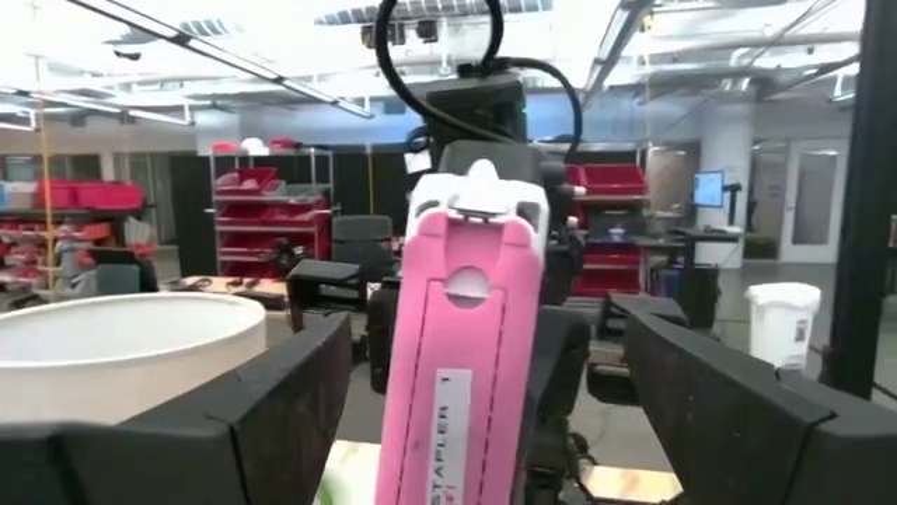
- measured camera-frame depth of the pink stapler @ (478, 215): 12.0 cm
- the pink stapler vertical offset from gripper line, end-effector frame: Up 2.5 cm
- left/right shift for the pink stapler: Left 0.3 cm
